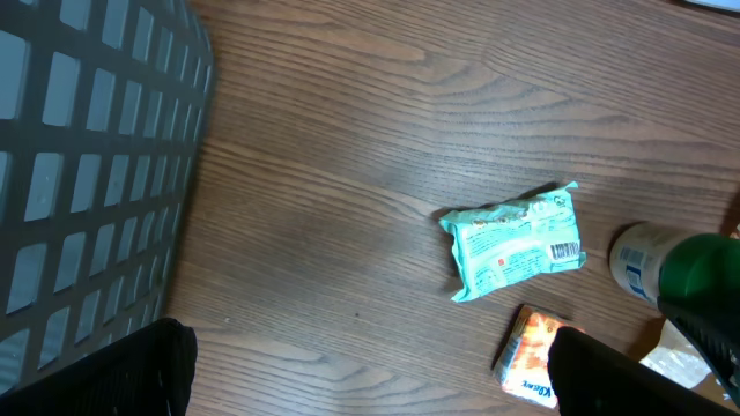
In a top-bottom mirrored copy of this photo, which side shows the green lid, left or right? Right.
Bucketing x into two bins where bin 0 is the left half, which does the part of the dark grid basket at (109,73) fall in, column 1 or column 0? Column 0.
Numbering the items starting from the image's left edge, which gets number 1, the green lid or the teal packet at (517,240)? The teal packet.
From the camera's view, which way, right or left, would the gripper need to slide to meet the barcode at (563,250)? Right.
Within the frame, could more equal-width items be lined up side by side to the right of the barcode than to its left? No.
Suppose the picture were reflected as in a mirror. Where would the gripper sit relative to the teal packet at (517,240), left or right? Right.
